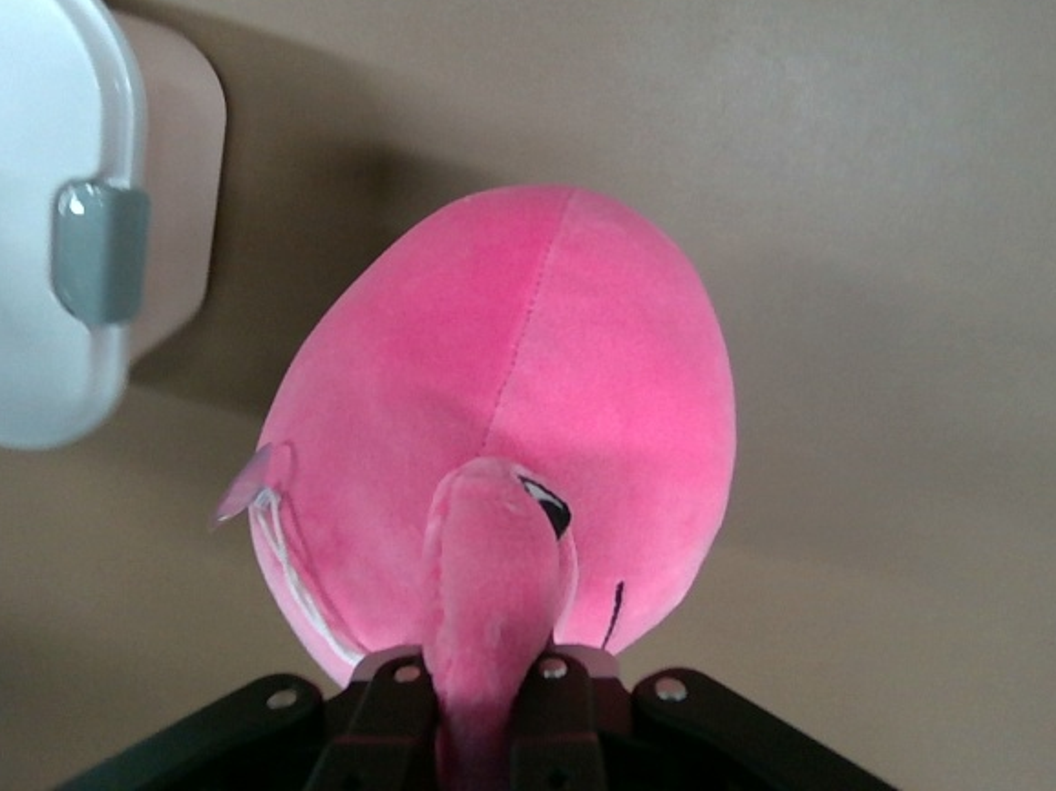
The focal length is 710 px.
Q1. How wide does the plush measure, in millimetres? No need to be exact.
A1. 139

